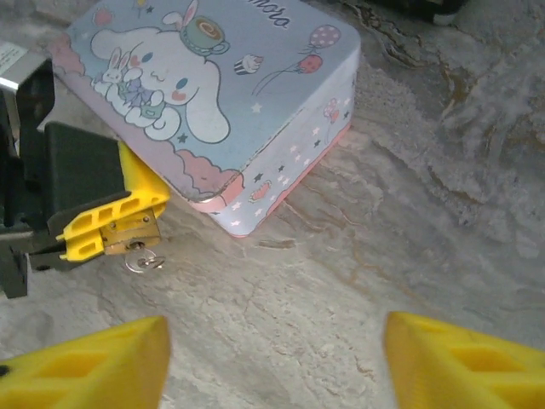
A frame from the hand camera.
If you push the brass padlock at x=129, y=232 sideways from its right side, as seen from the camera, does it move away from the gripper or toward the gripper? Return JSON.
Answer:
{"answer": "away from the gripper"}
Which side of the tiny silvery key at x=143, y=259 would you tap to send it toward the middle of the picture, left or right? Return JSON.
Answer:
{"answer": "left"}
